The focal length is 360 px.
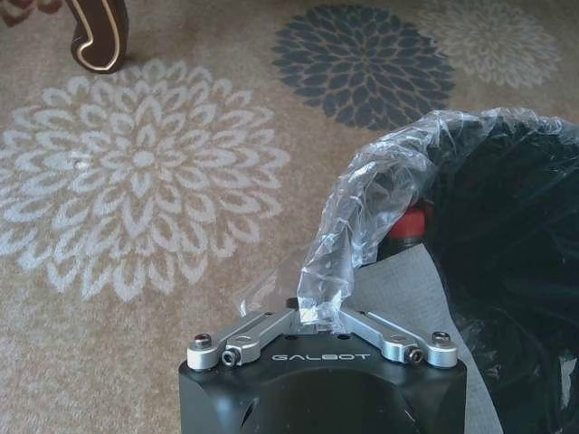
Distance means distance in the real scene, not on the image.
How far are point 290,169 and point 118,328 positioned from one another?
1.098 ft

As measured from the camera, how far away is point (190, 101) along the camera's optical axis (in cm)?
61.7

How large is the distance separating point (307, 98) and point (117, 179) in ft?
1.168

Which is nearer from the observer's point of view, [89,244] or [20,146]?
[89,244]

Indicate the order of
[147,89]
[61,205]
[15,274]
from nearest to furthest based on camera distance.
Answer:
[15,274] → [61,205] → [147,89]

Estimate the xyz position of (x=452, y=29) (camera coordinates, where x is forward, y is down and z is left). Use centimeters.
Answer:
(81.1, -44.2, -37.0)

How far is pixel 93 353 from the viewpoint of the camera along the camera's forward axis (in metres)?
0.422

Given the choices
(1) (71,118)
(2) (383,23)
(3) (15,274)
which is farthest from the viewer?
(2) (383,23)

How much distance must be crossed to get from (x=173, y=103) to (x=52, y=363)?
1.393ft

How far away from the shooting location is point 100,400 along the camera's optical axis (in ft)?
1.315

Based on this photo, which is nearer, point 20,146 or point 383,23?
point 20,146

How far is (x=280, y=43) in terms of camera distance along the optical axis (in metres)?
0.714

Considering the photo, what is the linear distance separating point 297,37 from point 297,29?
0.025 m

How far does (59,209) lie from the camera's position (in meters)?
0.498

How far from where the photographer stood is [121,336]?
1.423ft

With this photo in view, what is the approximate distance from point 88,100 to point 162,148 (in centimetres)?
16.0

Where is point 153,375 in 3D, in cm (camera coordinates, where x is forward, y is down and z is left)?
(41.9, 18.2, 16.3)

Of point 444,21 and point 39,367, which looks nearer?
point 39,367

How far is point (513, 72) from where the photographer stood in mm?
766

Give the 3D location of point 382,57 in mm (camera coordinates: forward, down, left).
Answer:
(735, -341, -188)

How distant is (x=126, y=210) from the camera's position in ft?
1.674

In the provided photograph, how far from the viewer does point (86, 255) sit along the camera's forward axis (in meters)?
0.473

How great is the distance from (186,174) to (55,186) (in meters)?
0.185
